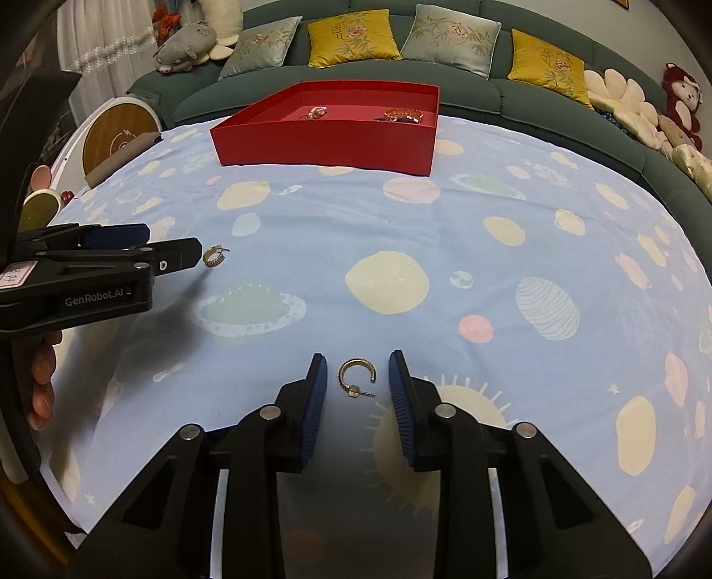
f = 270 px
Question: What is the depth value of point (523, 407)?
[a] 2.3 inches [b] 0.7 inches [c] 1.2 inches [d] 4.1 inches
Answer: [d] 4.1 inches

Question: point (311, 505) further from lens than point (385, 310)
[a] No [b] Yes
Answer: [a] No

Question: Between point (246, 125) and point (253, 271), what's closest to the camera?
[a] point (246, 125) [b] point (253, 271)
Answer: [b] point (253, 271)

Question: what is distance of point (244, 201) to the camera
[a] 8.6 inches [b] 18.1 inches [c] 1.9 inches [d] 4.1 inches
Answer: [a] 8.6 inches

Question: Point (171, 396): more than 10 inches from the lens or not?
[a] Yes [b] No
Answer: [b] No

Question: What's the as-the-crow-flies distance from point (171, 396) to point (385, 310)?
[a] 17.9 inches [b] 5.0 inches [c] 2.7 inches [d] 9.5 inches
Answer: [b] 5.0 inches

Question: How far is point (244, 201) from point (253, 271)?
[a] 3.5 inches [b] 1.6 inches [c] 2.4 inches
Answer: [a] 3.5 inches

